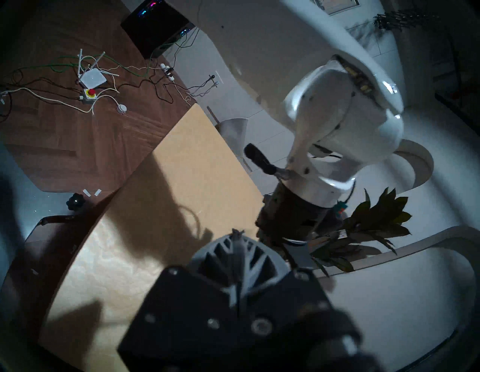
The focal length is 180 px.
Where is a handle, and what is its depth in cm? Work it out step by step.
Location: (252, 153)
Edges: (245, 146), (274, 173)
Span in the image = sqrt((274 - 245)**2 + (173 - 146)**2) = 40 px
True span ~ 4.7 cm
Depth = focal length * true span / span in the image = 180 * 4.7 / 40 = 21.1 cm
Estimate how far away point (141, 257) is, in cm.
22.2
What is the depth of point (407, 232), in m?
1.022
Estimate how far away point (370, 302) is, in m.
1.192
